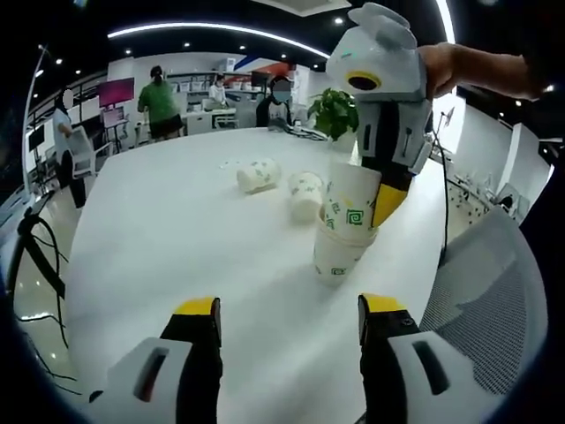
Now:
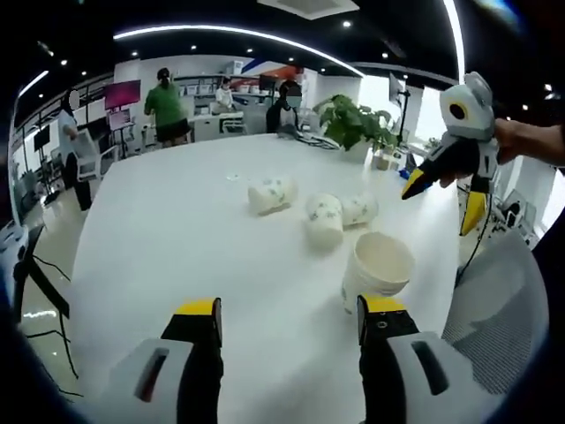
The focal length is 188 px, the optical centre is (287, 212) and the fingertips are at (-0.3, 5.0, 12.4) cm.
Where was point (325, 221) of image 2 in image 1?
[304, 195]
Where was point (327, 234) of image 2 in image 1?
[307, 206]
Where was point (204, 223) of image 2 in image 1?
[196, 203]
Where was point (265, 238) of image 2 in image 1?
[251, 213]
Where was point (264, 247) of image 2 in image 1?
[250, 221]
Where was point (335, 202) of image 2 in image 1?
[315, 180]
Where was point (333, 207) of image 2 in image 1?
[312, 183]
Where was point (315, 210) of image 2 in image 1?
[296, 186]
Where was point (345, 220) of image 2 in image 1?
[327, 198]
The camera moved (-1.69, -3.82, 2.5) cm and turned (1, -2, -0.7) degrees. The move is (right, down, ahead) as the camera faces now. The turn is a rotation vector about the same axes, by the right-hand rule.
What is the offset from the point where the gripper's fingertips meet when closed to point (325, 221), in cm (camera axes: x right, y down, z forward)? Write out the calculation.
Match in image 1: (304, 195)
Lens distortion: small
With the camera's turn undone = (304, 195) rotated by (-1, 2, 0.7) degrees = (311, 198)
Shift in y = 198 - 221 = -23 px
Pixels from centre = 198 - 212 = -14 px
Depth = (focal length × move down - pixels from centre × move ahead) / shift = (188 × (-3.82) - (-14) × 2.5) / (-23) = (-718.16 - (-35)) / (-23) = -683.16 / (-23) = 29.7 cm
Right of the camera = (x - centre x) × depth / focal length = (325 - 287) × 29.7 / 188 = 6.0 cm
Down from the camera = (y - centre y) × depth / focal length = (221 - 212) × 29.7 / 188 = 1.4 cm
From the fingertips = (right, down, depth) - fingertips = (6.0, 1.4, 29.7) - (-0.3, 5.0, 12.4) = (6.3, -3.6, 17.3) cm
Would closing now pinch that exact spot? no
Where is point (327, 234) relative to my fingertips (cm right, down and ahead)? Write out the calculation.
Match in image 1: (307, 206)
Lens distortion: small
With the camera's turn undone = (307, 206) rotated by (-1, 2, 0.7) degrees = (314, 210)
Shift in y = 210 - 234 = -24 px
Pixels from centre = 210 - 212 = -2 px
Depth = (focal length × move down - pixels from centre × move ahead) / shift = (188 × (-3.82) - (-2) × 2.5) / (-24) = (-718.16 - (-5)) / (-24) = -713.16 / (-24) = 29.7 cm
Right of the camera ≈ 6.6 cm
Down from the camera ≈ 3.6 cm
From the fingertips = (right, down, depth) - fingertips = (6.6, 3.6, 29.7) - (-0.3, 5.0, 12.4) = (6.9, -1.4, 17.3) cm
Would closing now pinch that exact spot? no
